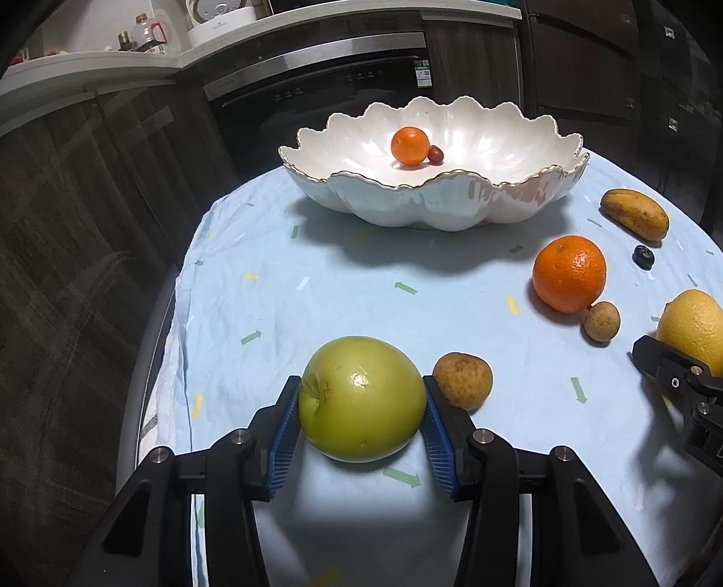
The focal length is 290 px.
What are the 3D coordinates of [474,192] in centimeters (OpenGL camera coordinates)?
(6.0, 5.5, -13.9)

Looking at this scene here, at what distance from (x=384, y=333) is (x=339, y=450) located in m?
0.081

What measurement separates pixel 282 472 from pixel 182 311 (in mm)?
179

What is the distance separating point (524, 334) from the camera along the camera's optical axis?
0.135m

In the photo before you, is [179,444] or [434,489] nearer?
[434,489]

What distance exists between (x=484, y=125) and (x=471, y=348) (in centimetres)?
30.4

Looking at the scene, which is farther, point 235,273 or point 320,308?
point 235,273

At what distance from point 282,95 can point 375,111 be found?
0.422 meters

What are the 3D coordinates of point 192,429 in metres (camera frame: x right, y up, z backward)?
(-0.095, -0.075, -0.126)

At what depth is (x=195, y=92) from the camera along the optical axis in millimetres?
496

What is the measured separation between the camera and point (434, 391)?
0.100m

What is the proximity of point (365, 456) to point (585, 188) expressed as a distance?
333mm

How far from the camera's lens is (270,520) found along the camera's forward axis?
0.090 metres

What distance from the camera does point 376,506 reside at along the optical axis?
0.091 metres

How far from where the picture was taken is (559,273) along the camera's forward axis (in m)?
0.123

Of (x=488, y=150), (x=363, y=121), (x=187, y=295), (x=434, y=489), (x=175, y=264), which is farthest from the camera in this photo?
(x=175, y=264)

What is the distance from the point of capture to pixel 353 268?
0.199 metres

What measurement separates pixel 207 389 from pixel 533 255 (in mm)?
231

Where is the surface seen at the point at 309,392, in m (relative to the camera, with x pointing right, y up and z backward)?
(-0.017, -0.033, -0.090)

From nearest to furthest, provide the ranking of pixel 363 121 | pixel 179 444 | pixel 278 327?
pixel 179 444
pixel 278 327
pixel 363 121

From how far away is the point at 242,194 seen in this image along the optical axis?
0.350 m

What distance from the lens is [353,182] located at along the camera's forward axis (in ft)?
0.503
